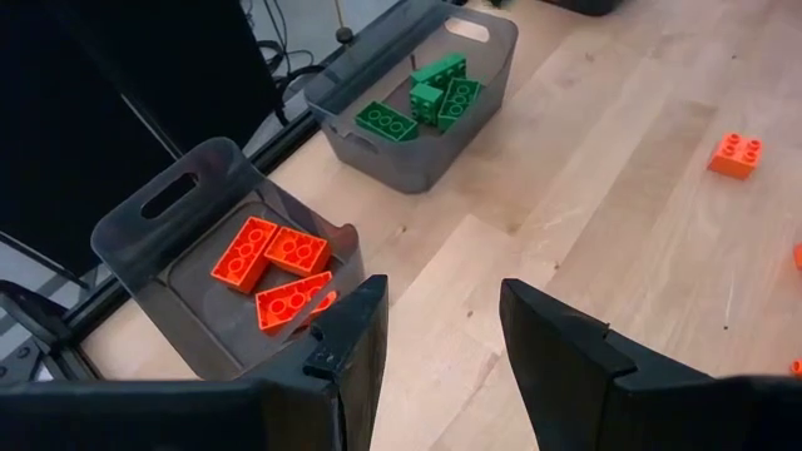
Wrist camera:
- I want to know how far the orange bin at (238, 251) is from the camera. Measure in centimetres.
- That's 35.4 cm.
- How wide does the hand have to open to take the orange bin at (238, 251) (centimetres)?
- I'd put it at 4.0 cm.
